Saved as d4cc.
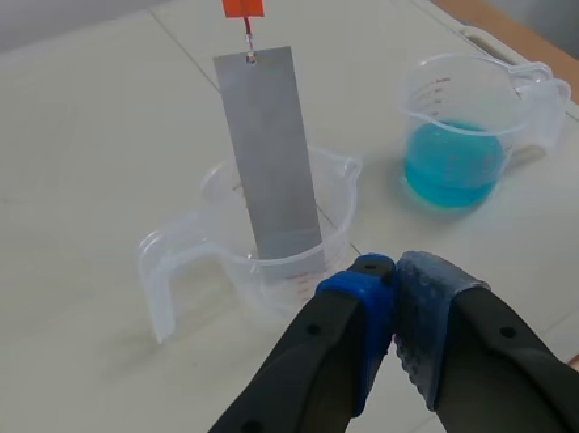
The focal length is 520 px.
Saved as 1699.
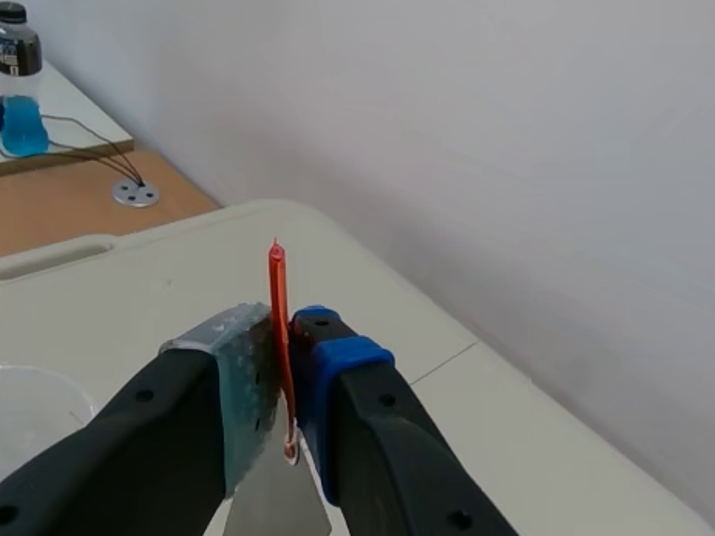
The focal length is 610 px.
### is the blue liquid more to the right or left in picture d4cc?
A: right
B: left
A

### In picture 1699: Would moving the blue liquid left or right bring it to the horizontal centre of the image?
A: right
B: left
A

